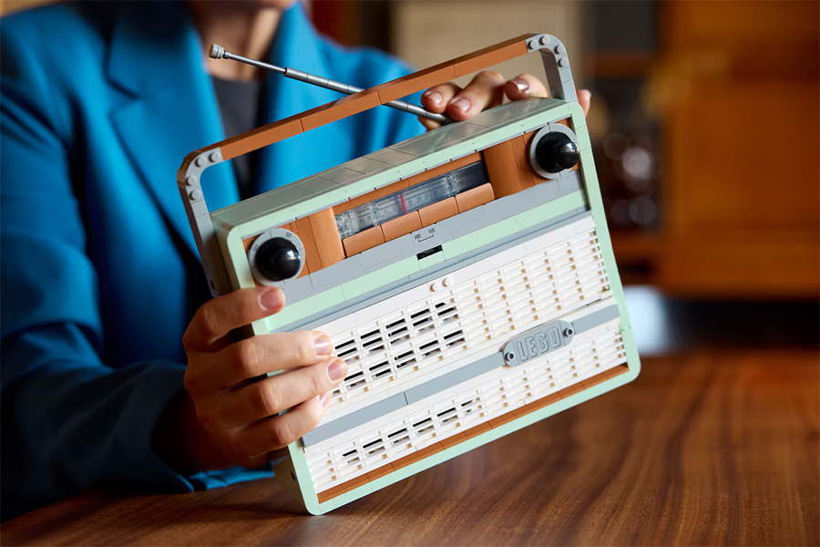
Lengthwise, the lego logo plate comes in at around 44 mm.
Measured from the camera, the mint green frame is 664 mm away.
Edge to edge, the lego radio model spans 260 mm.
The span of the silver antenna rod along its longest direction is 145 mm.
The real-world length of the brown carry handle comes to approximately 225 mm.
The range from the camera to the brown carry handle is 621 mm.
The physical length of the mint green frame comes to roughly 248 mm.
